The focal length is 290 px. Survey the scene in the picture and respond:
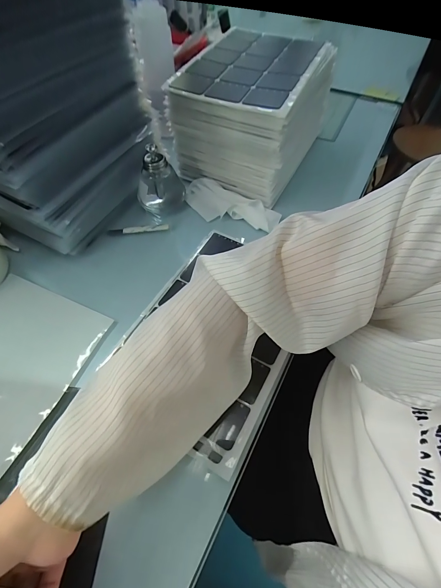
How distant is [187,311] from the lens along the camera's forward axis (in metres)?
0.24

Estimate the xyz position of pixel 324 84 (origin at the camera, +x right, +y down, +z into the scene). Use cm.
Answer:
(18.2, -36.6, 50.2)

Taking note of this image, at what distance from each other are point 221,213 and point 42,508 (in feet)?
1.41

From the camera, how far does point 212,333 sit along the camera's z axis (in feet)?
0.78

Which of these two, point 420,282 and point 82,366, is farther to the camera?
point 82,366

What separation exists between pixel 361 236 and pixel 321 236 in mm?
27

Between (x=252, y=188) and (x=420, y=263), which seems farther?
(x=252, y=188)

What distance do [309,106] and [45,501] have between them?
558 mm

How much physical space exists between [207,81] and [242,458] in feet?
1.81

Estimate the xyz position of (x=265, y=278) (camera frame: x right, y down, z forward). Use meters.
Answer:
(0.036, -0.012, 0.231)

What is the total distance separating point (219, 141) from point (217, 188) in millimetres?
76

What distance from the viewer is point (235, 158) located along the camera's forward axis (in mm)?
465

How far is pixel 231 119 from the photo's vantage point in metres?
0.42

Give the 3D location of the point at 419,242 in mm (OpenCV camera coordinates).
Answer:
(130, -33, 187)

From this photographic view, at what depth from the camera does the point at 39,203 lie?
37.5 centimetres

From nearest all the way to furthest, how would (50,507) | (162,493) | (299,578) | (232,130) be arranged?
(50,507)
(162,493)
(299,578)
(232,130)

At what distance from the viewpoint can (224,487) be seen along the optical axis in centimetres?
28.6

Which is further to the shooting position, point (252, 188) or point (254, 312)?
point (252, 188)

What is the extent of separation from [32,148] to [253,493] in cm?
55.2

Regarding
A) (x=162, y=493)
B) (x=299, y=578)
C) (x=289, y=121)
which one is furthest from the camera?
(x=289, y=121)

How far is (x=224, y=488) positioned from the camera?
0.939 feet

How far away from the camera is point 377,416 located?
254mm

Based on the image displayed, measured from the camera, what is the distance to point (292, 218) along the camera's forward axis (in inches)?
9.40
